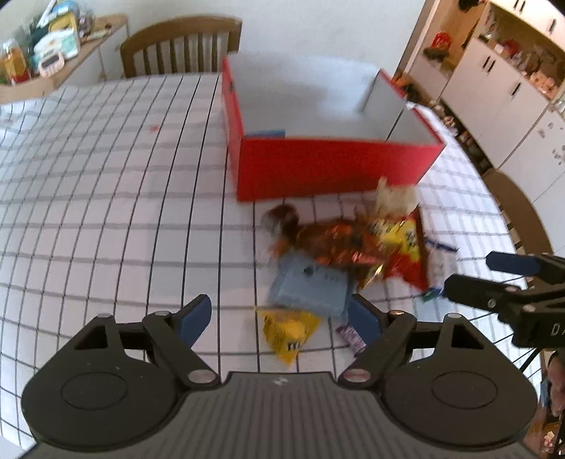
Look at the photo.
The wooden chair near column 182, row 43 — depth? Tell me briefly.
The wooden chair near column 182, row 43 sits about 72.4 centimeters away.
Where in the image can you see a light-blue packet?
column 311, row 286
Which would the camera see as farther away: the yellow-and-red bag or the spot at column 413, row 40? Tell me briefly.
The spot at column 413, row 40 is further.
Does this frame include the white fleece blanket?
no
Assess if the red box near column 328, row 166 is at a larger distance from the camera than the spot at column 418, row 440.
yes
